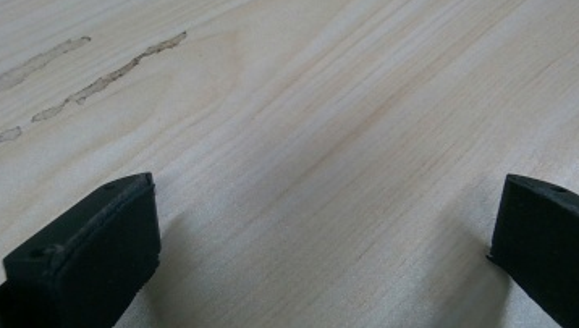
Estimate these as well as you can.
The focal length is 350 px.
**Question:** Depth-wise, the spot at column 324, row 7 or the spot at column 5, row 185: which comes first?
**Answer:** the spot at column 5, row 185

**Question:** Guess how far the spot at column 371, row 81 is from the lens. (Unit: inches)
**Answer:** 5.1 in

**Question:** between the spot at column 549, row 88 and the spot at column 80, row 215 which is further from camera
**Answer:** the spot at column 549, row 88

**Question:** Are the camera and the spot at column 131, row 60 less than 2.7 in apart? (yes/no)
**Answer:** no

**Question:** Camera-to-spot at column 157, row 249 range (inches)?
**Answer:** 3.8 in

